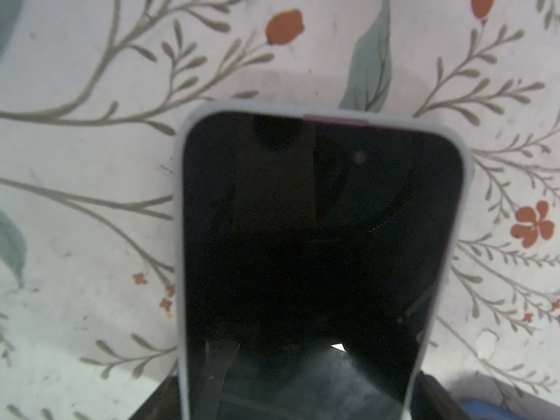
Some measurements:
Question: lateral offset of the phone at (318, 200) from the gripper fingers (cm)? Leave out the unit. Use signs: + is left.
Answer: -0.6

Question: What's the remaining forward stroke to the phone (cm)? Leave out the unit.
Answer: 1.1

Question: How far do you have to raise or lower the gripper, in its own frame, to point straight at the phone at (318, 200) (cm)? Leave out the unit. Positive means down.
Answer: -5.9

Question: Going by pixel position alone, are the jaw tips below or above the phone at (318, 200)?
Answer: below

